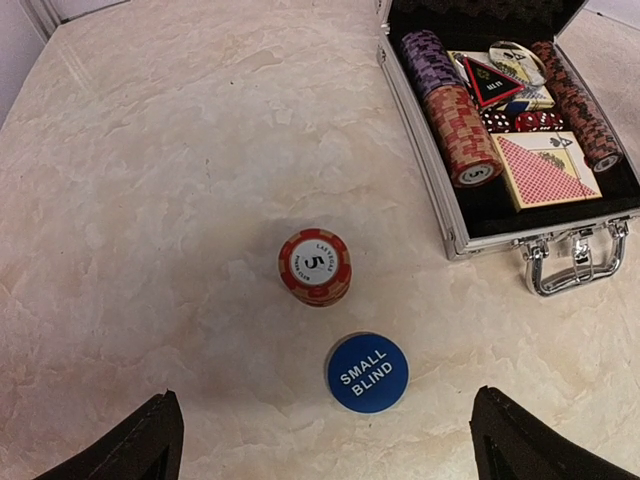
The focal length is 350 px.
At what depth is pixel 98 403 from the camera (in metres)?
0.19

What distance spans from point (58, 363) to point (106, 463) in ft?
0.69

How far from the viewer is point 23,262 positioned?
0.23 meters

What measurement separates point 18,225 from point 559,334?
0.46m

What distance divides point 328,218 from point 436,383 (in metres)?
0.13

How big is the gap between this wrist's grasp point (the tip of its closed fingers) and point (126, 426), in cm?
5.5

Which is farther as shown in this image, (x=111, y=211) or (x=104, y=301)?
(x=111, y=211)

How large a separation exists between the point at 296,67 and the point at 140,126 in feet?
0.49

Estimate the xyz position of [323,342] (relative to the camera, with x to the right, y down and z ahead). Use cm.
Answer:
(0.2, 6.2, 21.1)

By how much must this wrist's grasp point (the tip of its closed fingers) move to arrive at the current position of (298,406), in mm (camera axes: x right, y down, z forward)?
(-15, 49, 102)

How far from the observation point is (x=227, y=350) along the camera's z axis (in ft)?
0.68

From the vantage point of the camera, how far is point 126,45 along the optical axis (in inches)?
12.75

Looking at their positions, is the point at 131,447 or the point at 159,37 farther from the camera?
the point at 159,37

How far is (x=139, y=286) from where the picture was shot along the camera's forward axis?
22.3 cm

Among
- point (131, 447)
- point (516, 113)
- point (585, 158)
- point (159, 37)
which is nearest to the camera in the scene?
point (131, 447)

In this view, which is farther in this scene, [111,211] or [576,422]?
[111,211]

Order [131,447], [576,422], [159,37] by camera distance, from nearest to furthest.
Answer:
[131,447] < [576,422] < [159,37]

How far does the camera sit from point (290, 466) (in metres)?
0.18

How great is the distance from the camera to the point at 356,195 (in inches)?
9.73

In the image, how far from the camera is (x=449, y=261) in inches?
9.00

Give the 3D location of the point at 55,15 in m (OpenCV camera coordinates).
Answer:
(-0.428, -0.363, 0.373)

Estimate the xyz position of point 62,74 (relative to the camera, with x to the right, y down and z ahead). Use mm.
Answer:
(-313, -201, 314)

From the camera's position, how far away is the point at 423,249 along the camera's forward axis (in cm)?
23.2

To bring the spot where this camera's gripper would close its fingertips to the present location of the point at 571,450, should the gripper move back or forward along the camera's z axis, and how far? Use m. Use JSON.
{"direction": "back", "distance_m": 0.041}

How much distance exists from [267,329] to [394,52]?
0.774ft

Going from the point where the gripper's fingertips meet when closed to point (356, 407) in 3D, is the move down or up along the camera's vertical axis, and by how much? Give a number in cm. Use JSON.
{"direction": "down", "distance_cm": 4.8}

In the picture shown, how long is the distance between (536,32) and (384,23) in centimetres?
16.7
